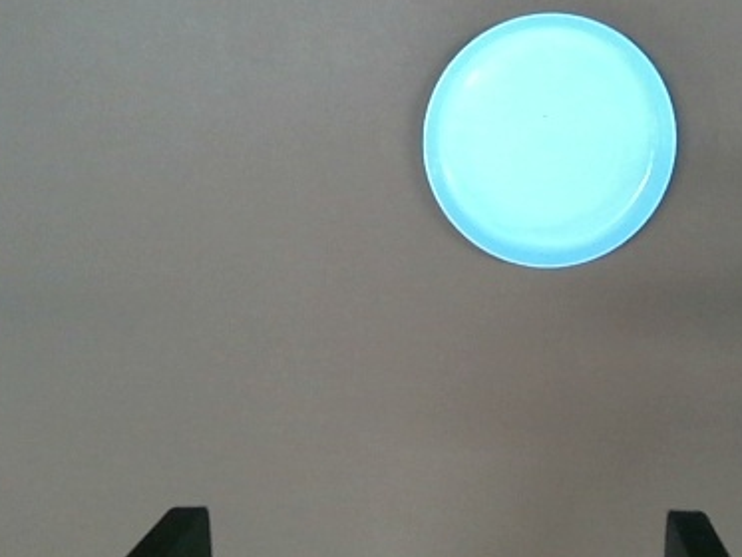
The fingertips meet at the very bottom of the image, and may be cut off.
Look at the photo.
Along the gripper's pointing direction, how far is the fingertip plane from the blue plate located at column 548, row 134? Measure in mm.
Around 427 mm.
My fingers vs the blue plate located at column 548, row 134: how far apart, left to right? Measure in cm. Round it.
6 cm to the right.
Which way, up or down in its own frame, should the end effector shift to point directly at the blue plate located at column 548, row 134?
Up.
